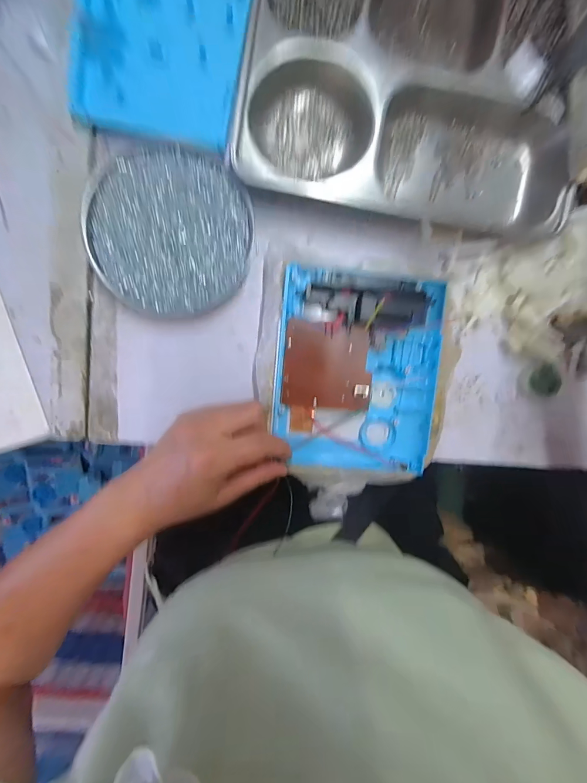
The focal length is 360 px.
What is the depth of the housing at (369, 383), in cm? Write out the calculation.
Endpoints: (360, 271), (361, 475)
Actual size ≈ 16.9 cm
Apparent size = √((361 - 360)² + (475 - 271)²) = 204 px
Distance from the camera = focal length × actual size / apparent size = 360 × 16.9 / 204 = 29.8 cm
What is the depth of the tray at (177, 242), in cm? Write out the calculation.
Endpoints: (166, 145), (166, 319)
Actual size ≈ 14.8 cm
Apparent size = 319 - 145 = 174 px
Distance from the camera = focal length × actual size / apparent size = 360 × 14.8 / 174 = 30.6 cm
